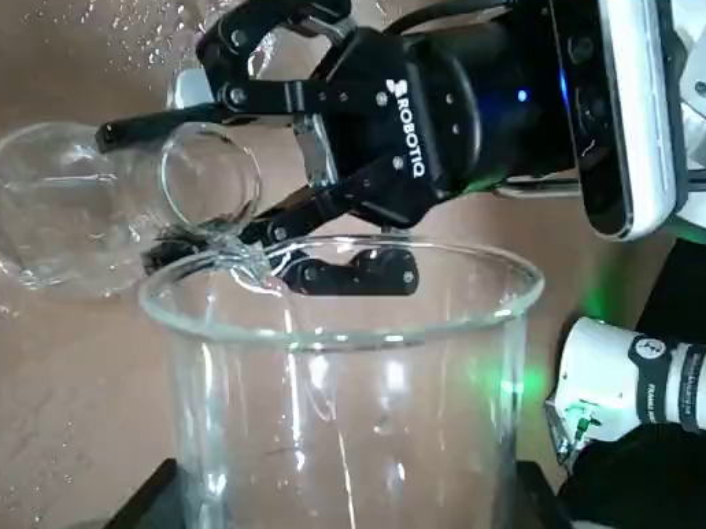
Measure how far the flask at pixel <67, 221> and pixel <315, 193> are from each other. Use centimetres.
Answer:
15.2 centimetres
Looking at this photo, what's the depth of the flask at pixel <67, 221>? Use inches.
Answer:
11.0 inches
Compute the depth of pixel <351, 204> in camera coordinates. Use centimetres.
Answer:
20.5 centimetres
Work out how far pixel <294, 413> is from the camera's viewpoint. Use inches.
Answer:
4.9 inches
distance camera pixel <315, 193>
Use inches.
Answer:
8.0 inches
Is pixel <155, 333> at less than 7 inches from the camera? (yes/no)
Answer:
No
